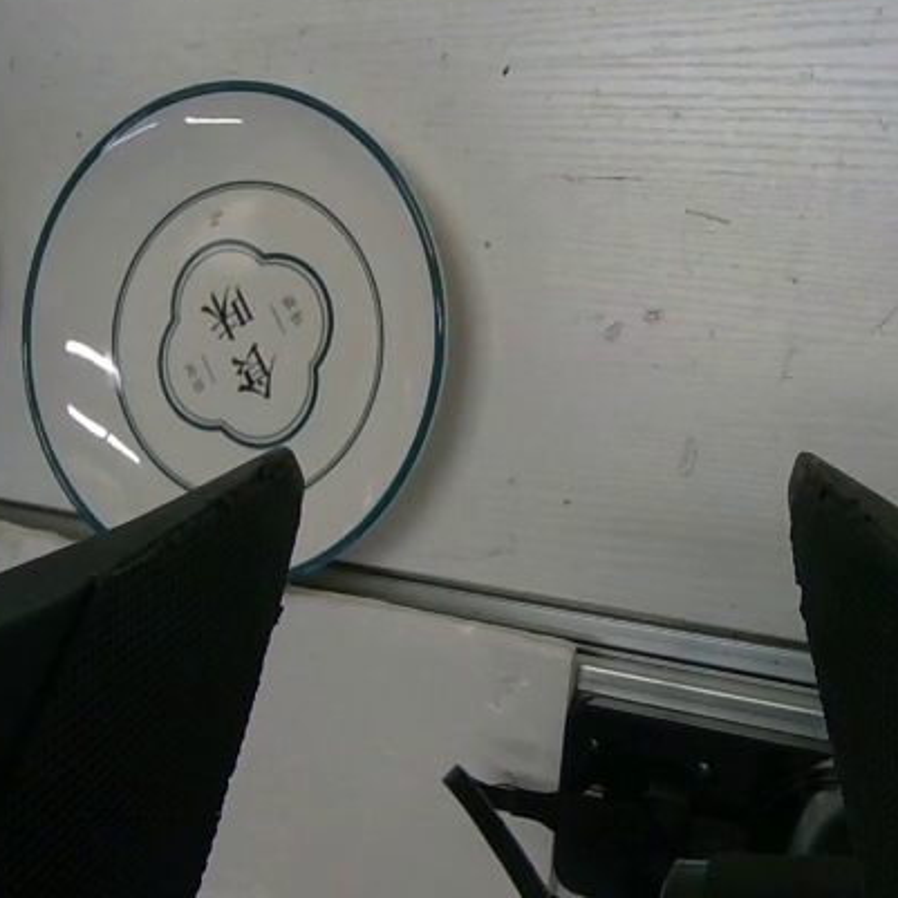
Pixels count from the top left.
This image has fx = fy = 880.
hmm, the glossy plate located at <236, 283>... left of my hand or right? Answer in a sentence.
I'd say left.

Moving forward 0.4m along where it's aimed, does the hand stay short of the glossy plate located at <236, 283>? Yes or no?
no

